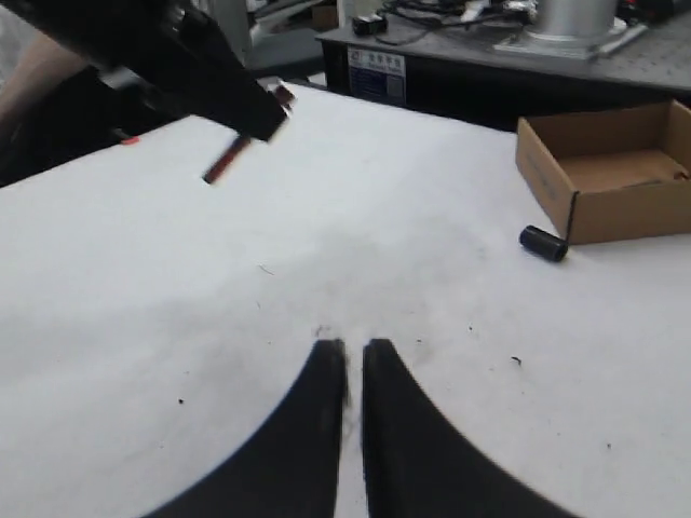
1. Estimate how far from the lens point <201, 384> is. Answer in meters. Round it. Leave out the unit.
0.34
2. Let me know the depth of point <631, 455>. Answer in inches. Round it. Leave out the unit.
11
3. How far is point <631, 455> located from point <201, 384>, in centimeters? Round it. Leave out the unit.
25
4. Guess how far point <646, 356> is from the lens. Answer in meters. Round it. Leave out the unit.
0.33
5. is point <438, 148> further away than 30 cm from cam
yep
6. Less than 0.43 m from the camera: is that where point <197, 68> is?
yep
